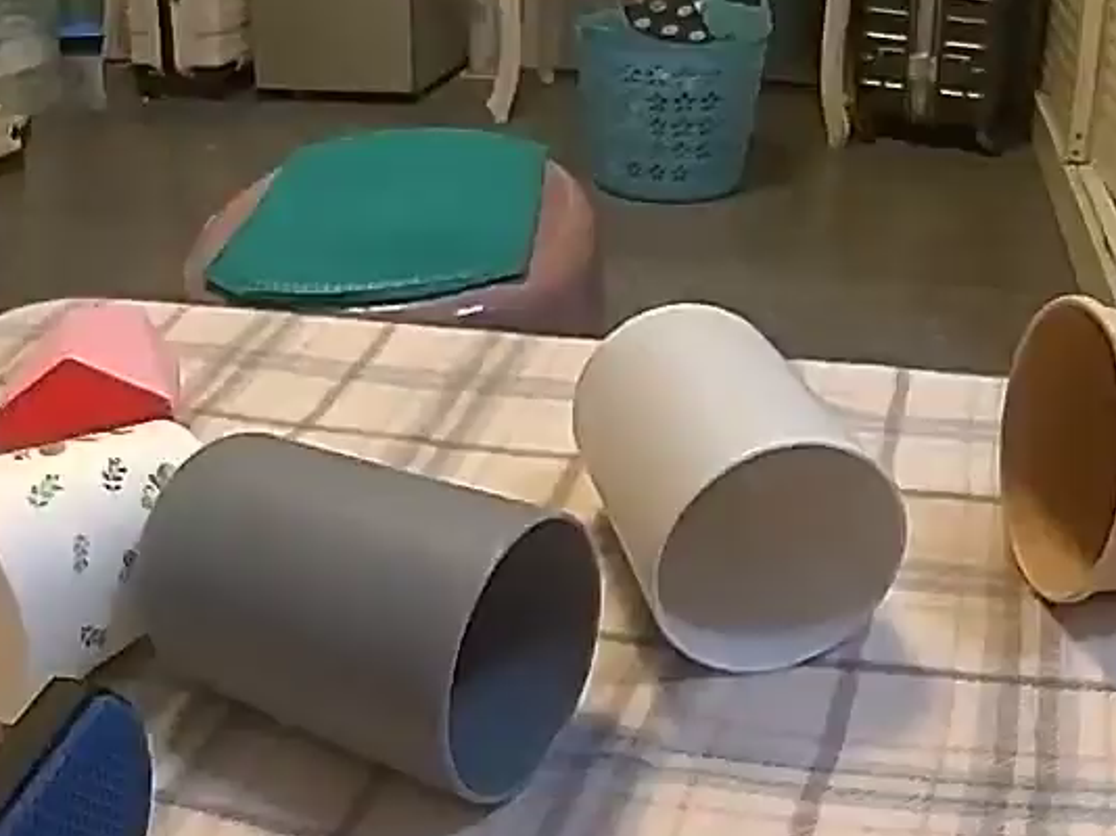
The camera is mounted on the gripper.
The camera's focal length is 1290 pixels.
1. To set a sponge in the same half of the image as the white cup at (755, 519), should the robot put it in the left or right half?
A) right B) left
A) right
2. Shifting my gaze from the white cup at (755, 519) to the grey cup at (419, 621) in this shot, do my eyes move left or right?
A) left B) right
A) left
